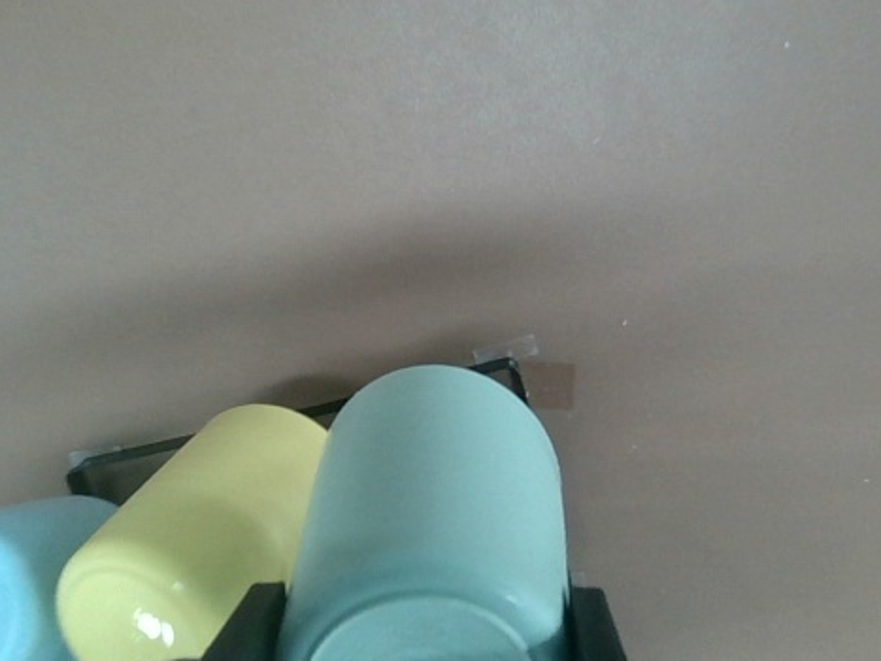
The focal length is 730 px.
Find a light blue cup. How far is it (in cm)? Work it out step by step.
Position in the image: (423, 654)
Edge pixels: (292, 583), (564, 587)
Apparent size = sqrt((564 - 292)^2 + (587 - 583)^2) = 272 px
Physical size ≈ 5.3 cm
Depth = focal length * physical size / apparent size = 730 * 5.3 / 272 = 14.2 cm
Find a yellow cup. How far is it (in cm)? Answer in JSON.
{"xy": [155, 584], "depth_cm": 19.0}
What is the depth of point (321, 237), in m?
0.329
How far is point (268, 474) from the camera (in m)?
0.235
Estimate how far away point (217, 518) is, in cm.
21.1
